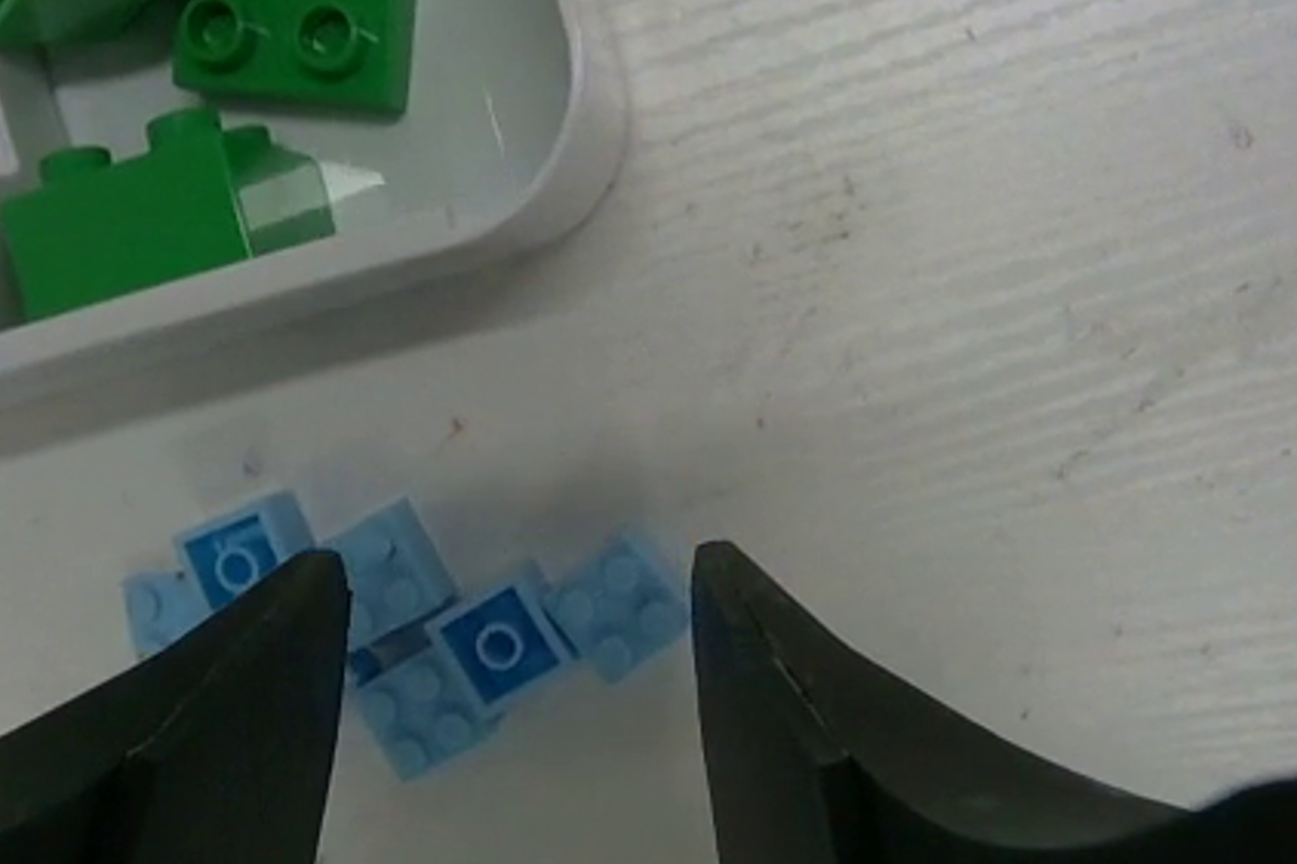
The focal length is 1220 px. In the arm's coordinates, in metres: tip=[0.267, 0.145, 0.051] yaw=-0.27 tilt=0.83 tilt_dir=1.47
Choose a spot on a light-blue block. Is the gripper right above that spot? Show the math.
Light-blue block: pixel (619, 607)
Where the gripper would land: (562, 534)
Error right in the picture ~ 0.010 m
Error up in the picture ~ -0.009 m
Picture right, in the arm's axes = (cos(yaw), sin(yaw)) = (cos(-0.27), sin(-0.27)) = (0.964, -0.267)
Picture up, in the arm's axes = (-sin(yaw), cos(yaw)) = (0.267, 0.964)
Move = error right * picture right + error up * picture up = 0.010 * (0.964, -0.267) + (-0.009) * (0.267, 0.964) = (0.007, -0.011) m
Goal = tip + move = (0.267, 0.145) + (0.007, -0.011) = (0.274, 0.134) m
Distance to move = sqrt(0.007**2 + (-0.011)**2) = 0.013 m
Lined up (within 0.02 m)? 0.013 < 0.02, so yes
